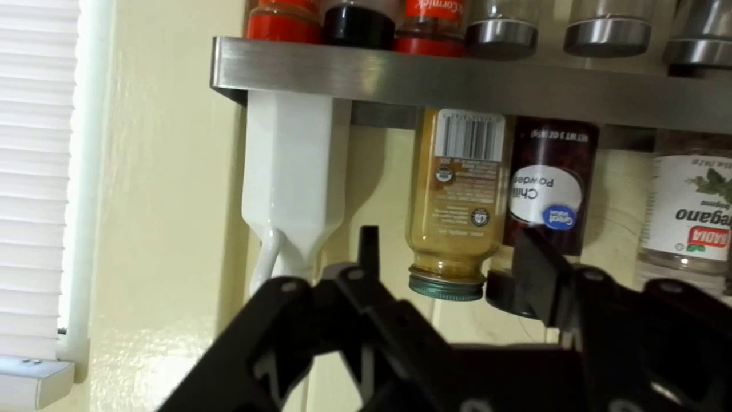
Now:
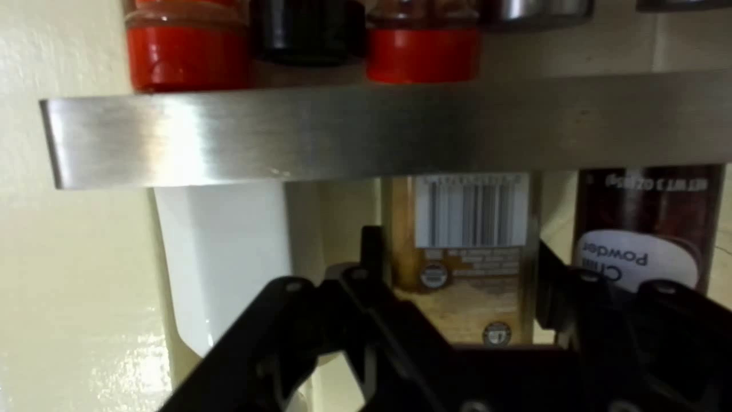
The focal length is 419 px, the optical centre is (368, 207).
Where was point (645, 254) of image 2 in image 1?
[552, 179]
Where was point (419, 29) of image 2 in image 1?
[427, 39]
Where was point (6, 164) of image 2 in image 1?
[146, 96]
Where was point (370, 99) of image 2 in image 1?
[392, 58]
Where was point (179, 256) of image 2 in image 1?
[256, 155]
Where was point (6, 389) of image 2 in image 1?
[102, 256]
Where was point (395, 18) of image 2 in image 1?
[413, 31]
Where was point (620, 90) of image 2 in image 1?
[533, 70]
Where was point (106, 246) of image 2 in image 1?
[198, 160]
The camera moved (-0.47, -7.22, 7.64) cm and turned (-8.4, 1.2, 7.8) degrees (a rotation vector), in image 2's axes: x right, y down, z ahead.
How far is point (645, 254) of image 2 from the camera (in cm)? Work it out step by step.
In image 1: (552, 179)
Lens distortion: small
With the camera's turn undone = (552, 179) rotated by (8.4, -1.2, -7.8) degrees = (536, 92)
Parallax in y = 92 - 254 = -162 px
Pixels from centre = 92 - 207 = -115 px
Depth = (focal length * move down - pixels from centre * move ahead) / parallax = (419 * (-7.22) - (-115) * 7.64) / (-162) = (-3025.18 - (-878.6)) / (-162) = -2146.58 / (-162) = 13.3 cm
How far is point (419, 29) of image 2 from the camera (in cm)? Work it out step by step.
In image 1: (427, 39)
Lens distortion: small
With the camera's turn undone = (427, 39) rotated by (8.4, -1.2, -7.8) degrees = (393, -43)
Parallax in y = -43 - 29 = -72 px
Pixels from centre = -43 - 207 = -250 px
Depth = (focal length * move down - pixels from centre * move ahead) / parallax = (419 * (-7.22) - (-250) * 7.64) / (-72) = (-3025.18 - (-1910)) / (-72) = -1115.18 / (-72) = 15.5 cm
